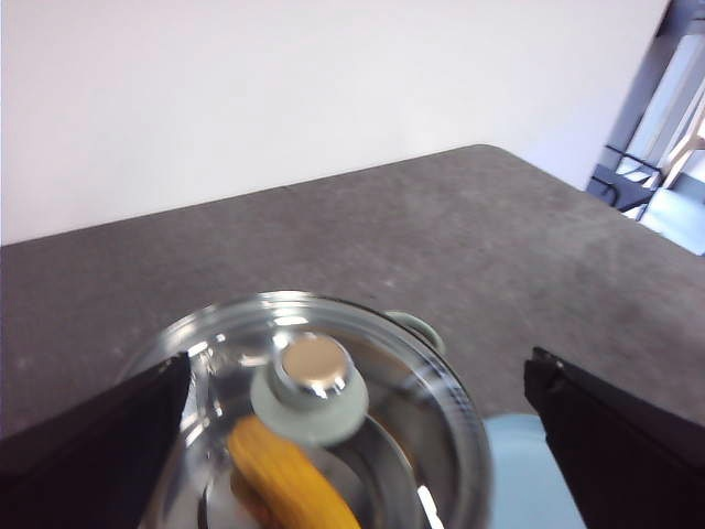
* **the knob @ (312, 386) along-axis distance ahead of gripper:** 128 mm
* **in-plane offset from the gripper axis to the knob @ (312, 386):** Left by 27 mm, then down by 93 mm
